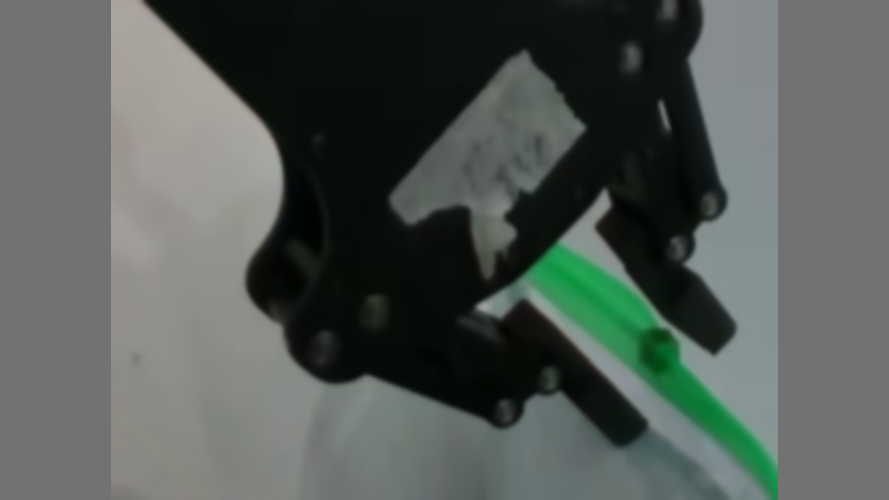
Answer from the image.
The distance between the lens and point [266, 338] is thirty-nine centimetres.
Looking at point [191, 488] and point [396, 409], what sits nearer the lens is point [191, 488].
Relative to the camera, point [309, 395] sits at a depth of thirty-nine centimetres.
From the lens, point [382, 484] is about thirty-nine centimetres away.
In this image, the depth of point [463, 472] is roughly forty-two centimetres.
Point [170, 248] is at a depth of thirty-eight centimetres.
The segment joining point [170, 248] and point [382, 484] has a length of ten centimetres.
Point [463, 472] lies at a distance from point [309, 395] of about six centimetres.
